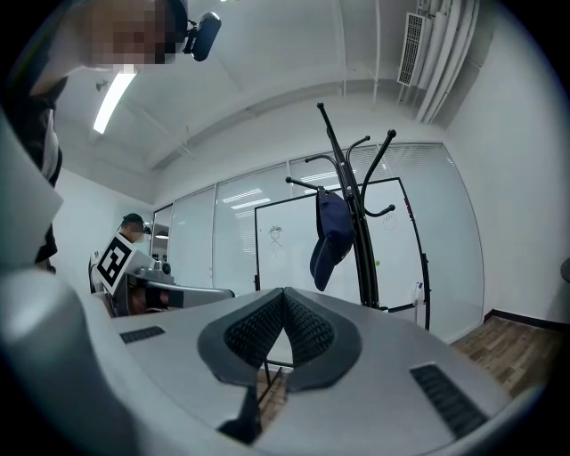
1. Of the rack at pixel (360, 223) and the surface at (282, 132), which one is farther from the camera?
the surface at (282, 132)
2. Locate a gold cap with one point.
gold cap not visible
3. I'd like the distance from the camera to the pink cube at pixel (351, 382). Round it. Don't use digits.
not in frame
